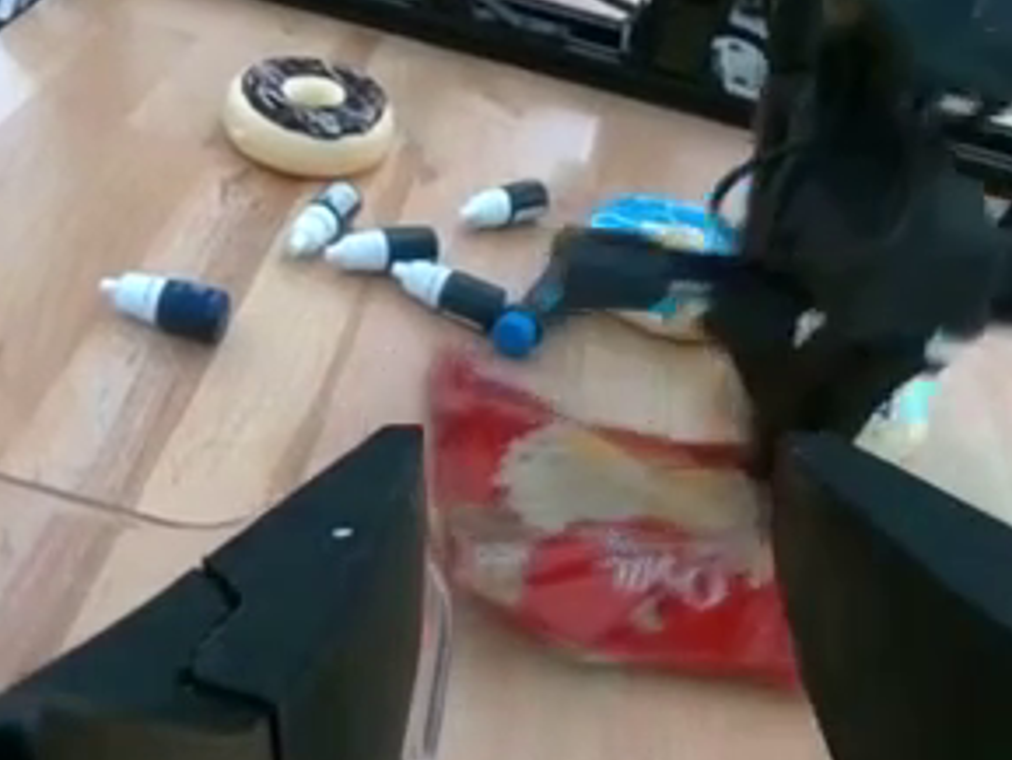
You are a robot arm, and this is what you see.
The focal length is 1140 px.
A gripper closing on the donut at <306, 106> needs an opening of about 8 cm.
Between the red popcorn packet at <600, 520> and the donut at <306, 106>, the one more in the foreground is the red popcorn packet.
